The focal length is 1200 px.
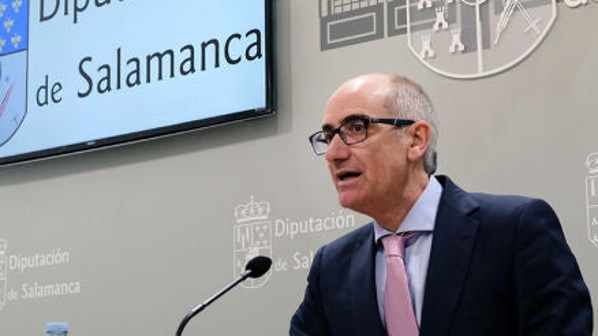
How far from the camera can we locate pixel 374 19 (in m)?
3.76

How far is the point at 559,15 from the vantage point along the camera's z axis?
3343 millimetres

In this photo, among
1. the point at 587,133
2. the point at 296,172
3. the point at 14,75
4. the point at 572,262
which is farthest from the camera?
the point at 14,75

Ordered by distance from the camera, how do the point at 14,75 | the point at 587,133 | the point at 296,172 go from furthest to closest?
the point at 14,75 → the point at 296,172 → the point at 587,133

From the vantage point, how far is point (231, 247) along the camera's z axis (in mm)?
4049

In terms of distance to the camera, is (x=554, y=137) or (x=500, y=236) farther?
(x=554, y=137)

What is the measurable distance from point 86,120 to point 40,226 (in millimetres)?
479

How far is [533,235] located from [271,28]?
1859mm

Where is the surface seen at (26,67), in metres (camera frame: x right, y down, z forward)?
(-1.07, -0.39, 4.70)

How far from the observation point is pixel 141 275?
14.1ft

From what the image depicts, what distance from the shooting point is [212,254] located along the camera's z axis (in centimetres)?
409

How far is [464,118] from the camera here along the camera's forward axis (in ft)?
11.6

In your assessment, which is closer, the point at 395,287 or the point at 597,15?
the point at 395,287

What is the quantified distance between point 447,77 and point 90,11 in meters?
1.59

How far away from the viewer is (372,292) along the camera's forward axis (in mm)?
2480

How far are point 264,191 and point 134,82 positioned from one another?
72 centimetres

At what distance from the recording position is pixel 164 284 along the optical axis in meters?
4.21

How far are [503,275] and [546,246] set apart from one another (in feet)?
0.35

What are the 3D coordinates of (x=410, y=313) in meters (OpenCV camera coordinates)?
(0.22, 0.29, 2.40)

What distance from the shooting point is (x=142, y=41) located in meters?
4.36

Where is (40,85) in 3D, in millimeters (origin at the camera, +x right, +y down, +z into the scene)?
(-1001, -320, 4643)

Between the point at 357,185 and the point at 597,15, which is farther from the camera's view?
the point at 597,15

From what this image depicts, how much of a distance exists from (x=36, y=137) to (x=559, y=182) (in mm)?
2163
